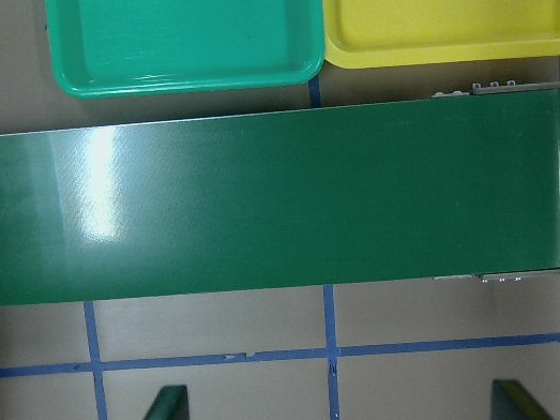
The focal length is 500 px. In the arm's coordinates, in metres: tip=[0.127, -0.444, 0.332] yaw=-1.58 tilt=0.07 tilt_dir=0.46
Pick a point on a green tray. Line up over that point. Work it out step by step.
Green tray: at (141, 26)
Going straight down, the gripper lands at: (324, 265)
Error right in the picture ≈ -0.166 m
Error up in the picture ≈ 0.223 m
Picture right, in the arm's axes = (cos(yaw), sin(yaw)) = (cos(-1.58), sin(-1.58)) = (-0.009, -1.000)
Picture up, in the arm's axes = (-sin(yaw), cos(yaw)) = (1.000, -0.009)
Move = error right × picture right + error up × picture up = -0.166 × (-0.009, -1.000) + 0.223 × (1.000, -0.009) = (0.224, 0.164) m
Target = tip + move = (0.127, -0.444) + (0.224, 0.164) = (0.351, -0.280) m
Distance to move = √(0.224² + 0.164²) = 0.278 m
Lined up before moving (within 0.02 m)? 0.278 ≥ 0.02, so no
